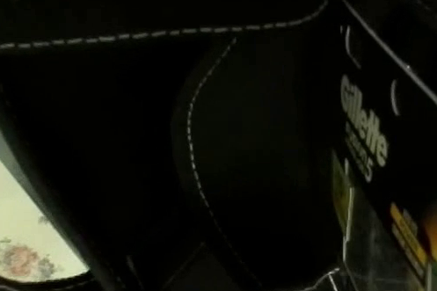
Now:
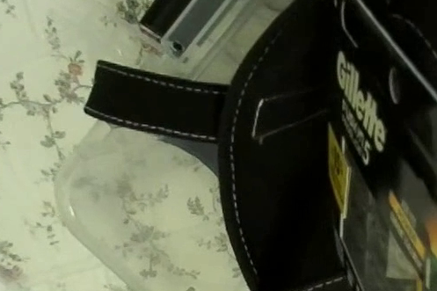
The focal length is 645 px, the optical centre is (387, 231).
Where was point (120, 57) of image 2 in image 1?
out of view
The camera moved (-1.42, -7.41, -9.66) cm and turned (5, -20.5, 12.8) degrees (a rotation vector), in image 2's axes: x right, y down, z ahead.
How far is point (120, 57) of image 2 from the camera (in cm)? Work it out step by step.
Same point in image 1: out of view, so can't triangulate
Depth ≈ 63.3 cm
